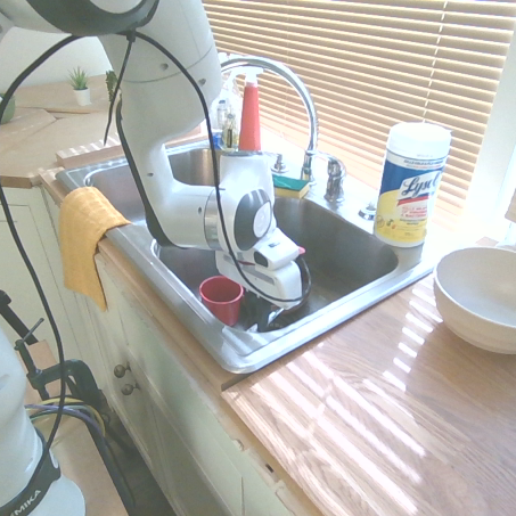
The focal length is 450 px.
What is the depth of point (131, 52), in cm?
41.8
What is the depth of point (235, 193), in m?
0.634
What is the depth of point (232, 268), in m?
0.836
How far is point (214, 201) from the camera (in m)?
0.632
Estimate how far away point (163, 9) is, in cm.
39.4
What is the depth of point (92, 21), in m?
0.303
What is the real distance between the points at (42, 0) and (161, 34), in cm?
13.2
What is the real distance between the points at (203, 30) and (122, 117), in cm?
15.0
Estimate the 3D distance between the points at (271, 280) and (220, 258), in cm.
14.2
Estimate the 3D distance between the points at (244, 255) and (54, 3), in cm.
49.1
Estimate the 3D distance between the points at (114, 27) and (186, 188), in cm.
35.1
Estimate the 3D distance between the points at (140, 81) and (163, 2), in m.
0.078
